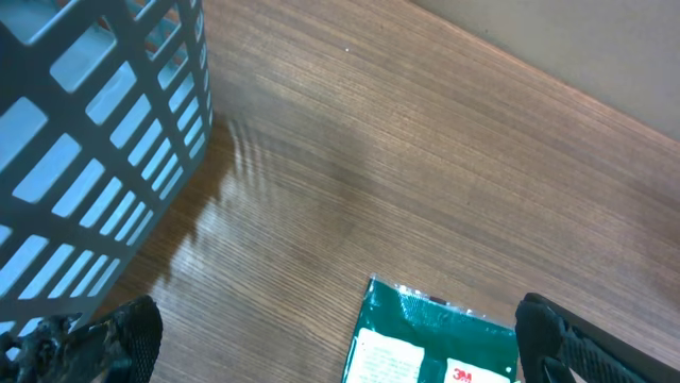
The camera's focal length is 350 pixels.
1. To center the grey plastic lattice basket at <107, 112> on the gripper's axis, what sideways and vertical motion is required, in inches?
left: 3.9 inches, then up: 1.5 inches
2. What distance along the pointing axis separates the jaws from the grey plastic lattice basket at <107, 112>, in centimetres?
approximately 7.3 centimetres
